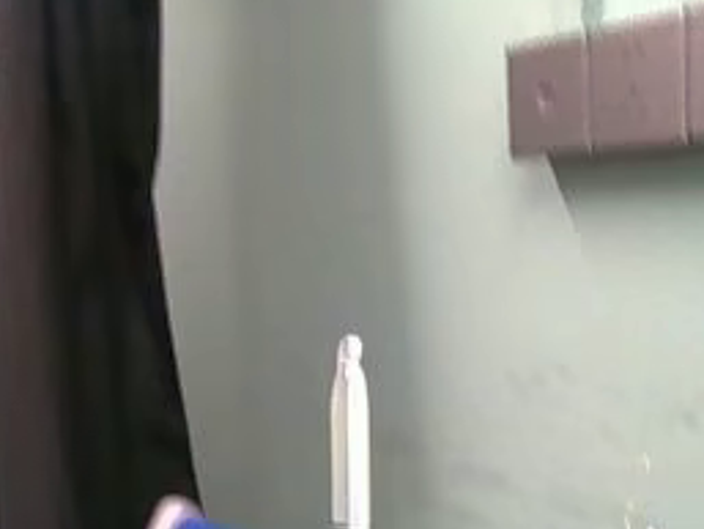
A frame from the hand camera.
(1) Tell me the distance from the viewpoint to point (677, 434). Measure in centimeters.
Solution: Around 79.2 centimetres.
(2) Find the distance between point (573, 237) and the camera. Measure in centimeters.
Solution: Around 87.5 centimetres.
(3) Is point (425, 248) further back in the scene than point (620, 379)?
Solution: Yep.
(4) How far is point (604, 450) from me, looking through this camera, in centimeters?
Solution: Around 85.3 centimetres.
(5) Is point (393, 176) further back in the scene than point (264, 259)?
Solution: Nope.
(6) For the log: distance between point (620, 379) and point (425, 248), in centimeters?
Solution: Around 26.3 centimetres.
